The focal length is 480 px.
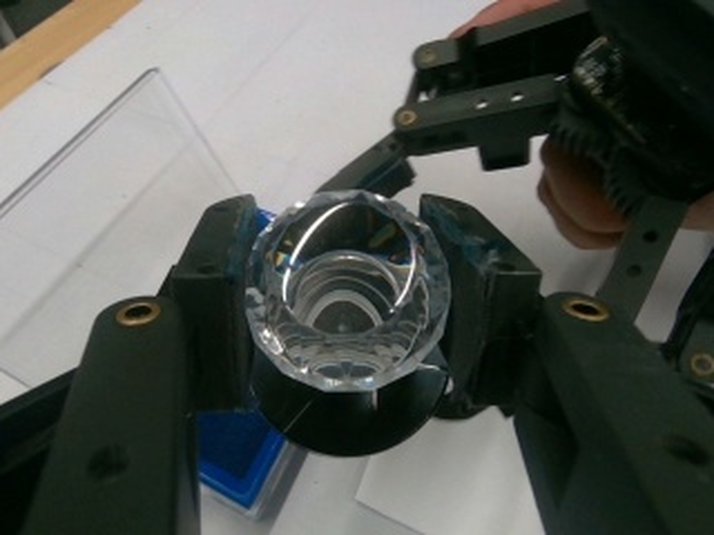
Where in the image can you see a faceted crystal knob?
(346, 293)

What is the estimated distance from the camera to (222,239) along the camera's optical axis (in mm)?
92

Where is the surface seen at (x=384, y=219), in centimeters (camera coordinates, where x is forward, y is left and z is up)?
(10.2, -0.6, 1.0)

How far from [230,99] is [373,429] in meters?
0.293

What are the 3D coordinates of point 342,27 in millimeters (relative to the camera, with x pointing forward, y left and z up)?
(392, 12, 195)

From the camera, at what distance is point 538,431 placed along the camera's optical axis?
80 mm

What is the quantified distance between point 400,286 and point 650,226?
85 mm

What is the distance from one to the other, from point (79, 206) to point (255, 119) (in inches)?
6.43

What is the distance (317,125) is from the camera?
32.4cm

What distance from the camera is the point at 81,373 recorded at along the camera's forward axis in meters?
0.061

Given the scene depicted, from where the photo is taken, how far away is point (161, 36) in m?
0.380

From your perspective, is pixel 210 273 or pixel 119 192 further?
pixel 119 192

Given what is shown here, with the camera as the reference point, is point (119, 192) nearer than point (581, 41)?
No

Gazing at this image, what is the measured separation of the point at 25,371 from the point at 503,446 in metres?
0.225

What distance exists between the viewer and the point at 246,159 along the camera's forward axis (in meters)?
0.305

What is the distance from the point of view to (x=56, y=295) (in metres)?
0.246

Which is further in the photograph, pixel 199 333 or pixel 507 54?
pixel 507 54

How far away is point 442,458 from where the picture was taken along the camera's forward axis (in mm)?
208
